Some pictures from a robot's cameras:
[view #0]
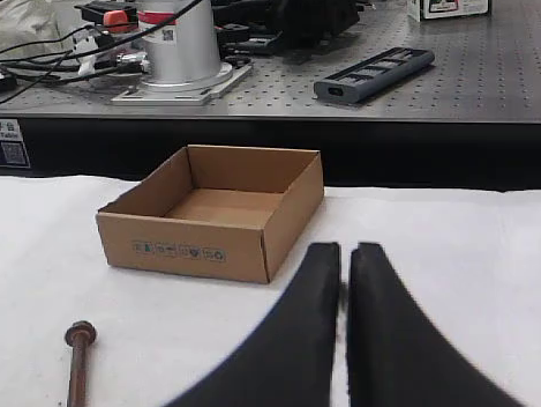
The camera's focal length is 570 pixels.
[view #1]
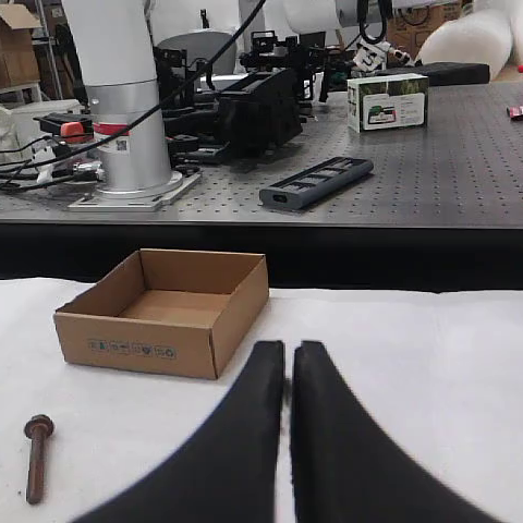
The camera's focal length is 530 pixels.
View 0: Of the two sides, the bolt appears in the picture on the left.
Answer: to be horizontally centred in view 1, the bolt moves right.
